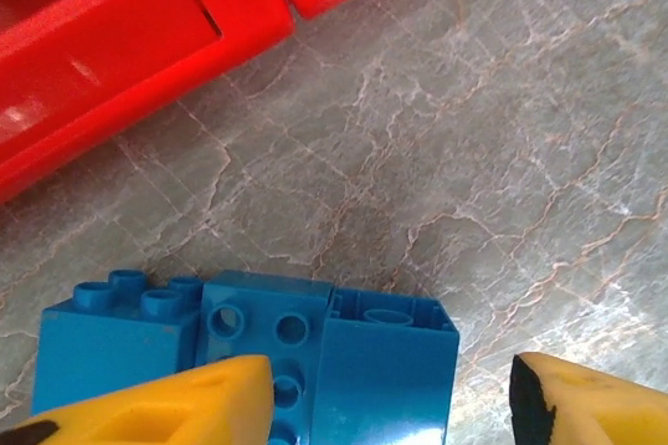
(1) If the blue brick at (121, 334) swapped spots with whatever lies at the centre of the frame, would the centre item head left or right?
a. right b. left
Solution: b
(2) If a person looks straight into the lens, is the blue brick at (121, 334) on their right side relative to the blue lego at (364, 359)?
a. yes b. no
Solution: a
